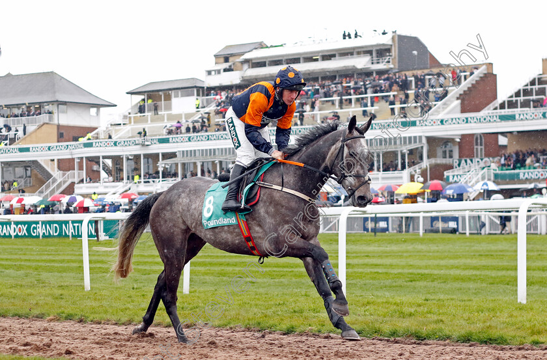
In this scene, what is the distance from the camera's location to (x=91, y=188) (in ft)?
134

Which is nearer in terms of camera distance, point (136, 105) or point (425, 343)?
point (425, 343)

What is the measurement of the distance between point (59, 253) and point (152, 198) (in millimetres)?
10409

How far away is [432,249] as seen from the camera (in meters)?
14.5

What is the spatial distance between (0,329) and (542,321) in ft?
14.7

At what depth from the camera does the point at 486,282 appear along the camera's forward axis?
8828 mm

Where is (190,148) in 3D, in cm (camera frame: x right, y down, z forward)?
(-470, -181, 3878)

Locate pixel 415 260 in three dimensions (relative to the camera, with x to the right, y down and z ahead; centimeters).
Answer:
(256, 145, 1239)

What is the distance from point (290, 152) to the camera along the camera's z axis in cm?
525

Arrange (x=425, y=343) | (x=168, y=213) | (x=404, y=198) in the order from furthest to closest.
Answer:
(x=404, y=198)
(x=168, y=213)
(x=425, y=343)

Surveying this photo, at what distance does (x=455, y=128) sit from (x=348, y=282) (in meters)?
25.3

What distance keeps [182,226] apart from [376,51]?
144 ft

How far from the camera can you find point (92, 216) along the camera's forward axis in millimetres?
8773

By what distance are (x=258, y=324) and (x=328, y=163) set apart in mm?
1721

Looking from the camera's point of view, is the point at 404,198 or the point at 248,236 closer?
the point at 248,236

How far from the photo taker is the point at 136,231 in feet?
21.1

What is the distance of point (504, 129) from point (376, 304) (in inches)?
1081

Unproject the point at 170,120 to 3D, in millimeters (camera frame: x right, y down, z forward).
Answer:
(-7148, -4149, 47406)

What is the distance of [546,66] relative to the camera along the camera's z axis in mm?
38094

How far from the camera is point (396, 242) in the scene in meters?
16.9

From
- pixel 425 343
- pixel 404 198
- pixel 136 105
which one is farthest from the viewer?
pixel 136 105

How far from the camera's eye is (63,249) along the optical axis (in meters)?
17.2

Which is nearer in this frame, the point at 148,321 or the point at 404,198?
the point at 148,321
